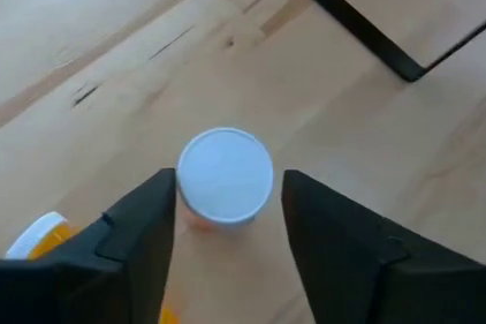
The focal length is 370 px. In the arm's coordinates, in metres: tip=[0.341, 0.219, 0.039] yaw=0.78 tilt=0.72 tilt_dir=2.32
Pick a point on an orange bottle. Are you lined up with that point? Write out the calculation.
Orange bottle: pixel (38, 235)
Going straight down, the gripper lands at: (236, 188)
Error right in the image ≈ -0.069 m
Error up in the image ≈ -0.011 m
Image right, in the arm's axes = (cos(yaw), sin(yaw)) = (cos(0.78), sin(0.78)) = (0.711, 0.703)
Image up, in the arm's axes = (-sin(yaw), cos(yaw)) = (-0.703, 0.711)
Move = error right × image right + error up × image up = -0.069 × (0.711, 0.703) + (-0.011) × (-0.703, 0.711) = (-0.041, -0.056) m
Goal = tip + move = (0.341, 0.219) + (-0.041, -0.056) = (0.300, 0.163) m
Length of the move = √((-0.041)² + (-0.056)²) = 0.069 m
Lined up (within 0.02 m)? 0.069 ≥ 0.02, so no
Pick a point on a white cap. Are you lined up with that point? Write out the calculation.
White cap: pixel (189, 183)
Going straight down, the gripper lands at: (236, 188)
Error right in the image ≈ -0.014 m
Error up in the image ≈ -0.001 m
Image right, in the arm's axes = (cos(yaw), sin(yaw)) = (cos(0.78), sin(0.78)) = (0.711, 0.703)
Image up, in the arm's axes = (-sin(yaw), cos(yaw)) = (-0.703, 0.711)
Move = error right × image right + error up × image up = -0.014 × (0.711, 0.703) + (-0.001) × (-0.703, 0.711) = (-0.009, -0.011) m
Goal = tip + move = (0.341, 0.219) + (-0.009, -0.011) = (0.332, 0.208) m
Length of the move = √((-0.009)² + (-0.011)²) = 0.014 m
Lined up (within 0.02 m)? 0.014 < 0.02, so yes
